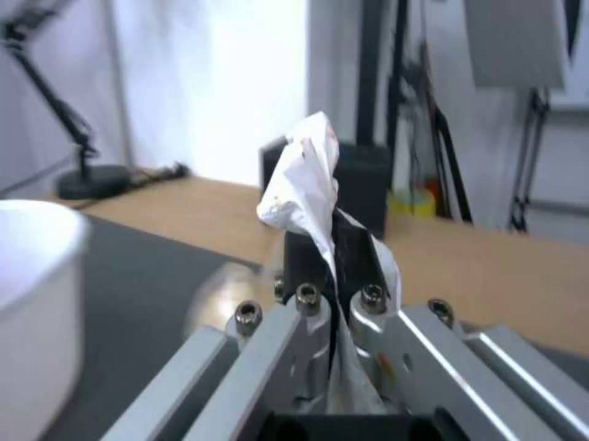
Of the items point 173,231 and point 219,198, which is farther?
point 219,198

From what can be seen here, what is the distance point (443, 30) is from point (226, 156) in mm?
2333

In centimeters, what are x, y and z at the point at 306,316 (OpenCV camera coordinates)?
(0.3, 2.3, 9.4)

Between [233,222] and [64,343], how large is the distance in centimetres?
32.6

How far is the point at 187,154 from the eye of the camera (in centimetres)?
75.5

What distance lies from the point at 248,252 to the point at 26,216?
0.251 metres

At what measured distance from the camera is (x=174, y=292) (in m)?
0.355

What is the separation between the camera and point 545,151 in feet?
7.542

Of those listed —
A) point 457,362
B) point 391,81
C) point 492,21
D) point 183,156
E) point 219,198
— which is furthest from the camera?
point 492,21

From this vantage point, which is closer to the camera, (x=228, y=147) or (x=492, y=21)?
(x=228, y=147)

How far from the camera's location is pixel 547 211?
2375mm

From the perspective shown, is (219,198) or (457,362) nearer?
(457,362)

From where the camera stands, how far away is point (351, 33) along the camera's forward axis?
762 mm

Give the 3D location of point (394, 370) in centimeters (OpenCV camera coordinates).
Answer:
(2.8, 3.3, 8.4)

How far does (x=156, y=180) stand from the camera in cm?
70.3

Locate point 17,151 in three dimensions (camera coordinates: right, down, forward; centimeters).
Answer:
(-82.3, -14.8, 87.4)

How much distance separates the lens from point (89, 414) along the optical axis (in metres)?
0.226

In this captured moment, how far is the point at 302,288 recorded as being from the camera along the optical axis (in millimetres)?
97

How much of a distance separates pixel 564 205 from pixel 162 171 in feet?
9.563

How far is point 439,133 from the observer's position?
224.2cm

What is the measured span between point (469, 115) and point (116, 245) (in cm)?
269.4

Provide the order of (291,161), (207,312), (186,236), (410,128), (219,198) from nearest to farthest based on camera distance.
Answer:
1. (291,161)
2. (207,312)
3. (186,236)
4. (219,198)
5. (410,128)

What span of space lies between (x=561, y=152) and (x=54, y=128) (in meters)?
3.086
